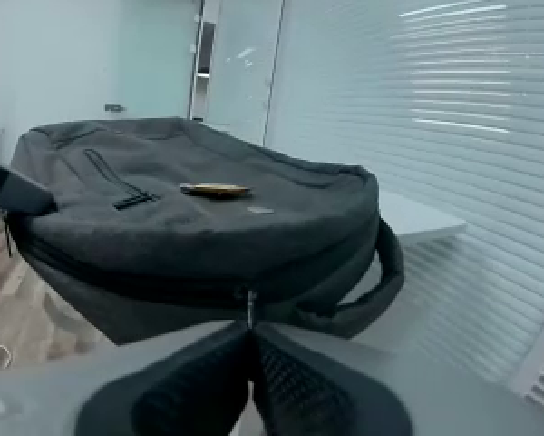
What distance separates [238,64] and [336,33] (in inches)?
34.98

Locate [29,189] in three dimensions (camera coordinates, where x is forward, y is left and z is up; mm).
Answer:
(167, 187, 17)

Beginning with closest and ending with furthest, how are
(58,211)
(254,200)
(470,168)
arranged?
(58,211)
(254,200)
(470,168)

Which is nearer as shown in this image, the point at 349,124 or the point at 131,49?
the point at 349,124

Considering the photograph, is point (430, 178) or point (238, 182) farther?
point (430, 178)

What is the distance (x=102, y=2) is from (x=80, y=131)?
3.092 m

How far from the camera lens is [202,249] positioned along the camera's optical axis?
0.129m

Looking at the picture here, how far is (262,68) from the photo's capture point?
1.198 meters

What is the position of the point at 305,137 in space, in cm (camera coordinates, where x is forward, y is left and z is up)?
(94.3, -12.2, 28.5)

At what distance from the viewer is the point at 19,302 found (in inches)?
47.86

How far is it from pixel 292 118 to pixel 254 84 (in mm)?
423

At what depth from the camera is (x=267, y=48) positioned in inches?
45.06

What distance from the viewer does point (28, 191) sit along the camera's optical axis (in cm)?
16.5

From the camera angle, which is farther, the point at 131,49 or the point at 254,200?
the point at 131,49

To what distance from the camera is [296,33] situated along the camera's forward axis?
3.087ft

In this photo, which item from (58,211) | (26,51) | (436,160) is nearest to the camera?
(58,211)

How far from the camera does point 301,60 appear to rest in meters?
0.926

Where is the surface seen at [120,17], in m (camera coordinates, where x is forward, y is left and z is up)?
(2.171, 1.581, 2.081)

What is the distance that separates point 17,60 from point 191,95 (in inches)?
76.93

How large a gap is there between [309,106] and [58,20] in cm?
297.1

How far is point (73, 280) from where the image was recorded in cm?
13.2

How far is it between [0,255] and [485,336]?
2.575 meters

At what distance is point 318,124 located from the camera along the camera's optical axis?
0.876 meters
